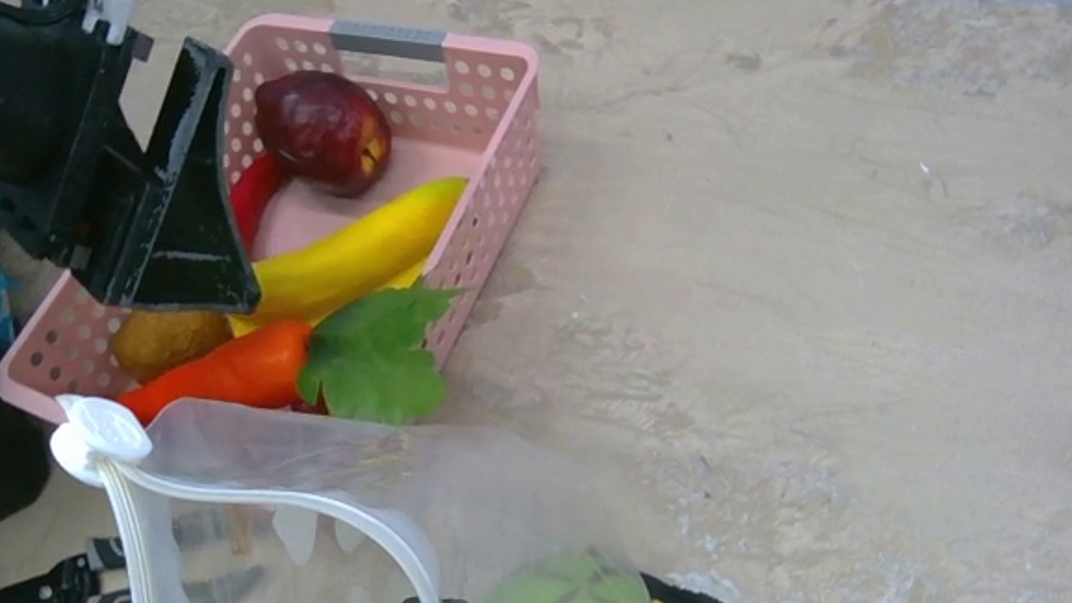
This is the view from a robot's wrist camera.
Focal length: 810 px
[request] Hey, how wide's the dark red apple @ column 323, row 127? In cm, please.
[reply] Around 8.6 centimetres.
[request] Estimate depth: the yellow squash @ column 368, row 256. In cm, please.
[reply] Around 43.1 centimetres.
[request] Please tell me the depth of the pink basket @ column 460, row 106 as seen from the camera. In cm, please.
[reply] Around 50.3 centimetres.
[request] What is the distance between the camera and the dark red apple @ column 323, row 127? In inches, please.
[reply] Around 19.3 inches.
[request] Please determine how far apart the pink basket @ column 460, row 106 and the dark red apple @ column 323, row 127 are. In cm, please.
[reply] Around 8.7 centimetres.
